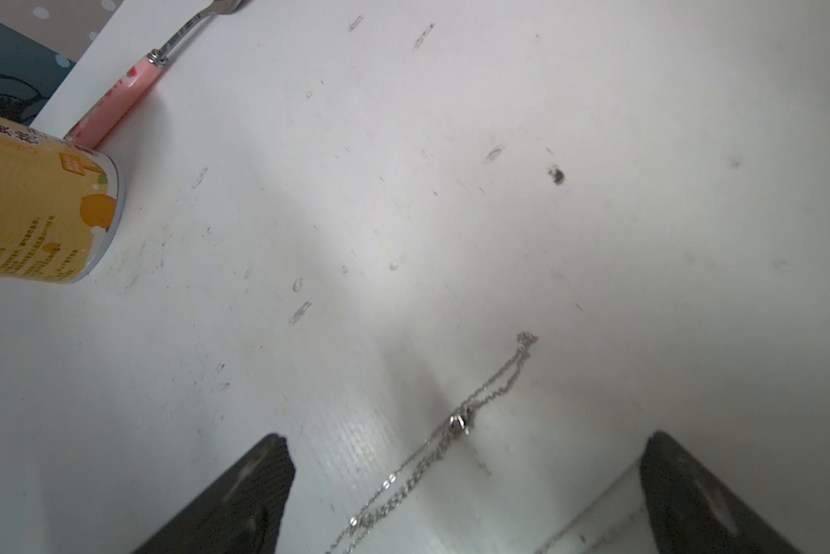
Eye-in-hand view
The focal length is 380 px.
wrist view, fingers at the yellow fruit-printed can near [21, 205], up or down?
=> up
If the gripper moves 6.7 cm in the direction it points, is it still short of the yellow fruit-printed can near [21, 205], or not? (yes/no)
=> Yes
does the tool need to go right to center on the yellow fruit-printed can near [21, 205]
(yes/no)
=> No
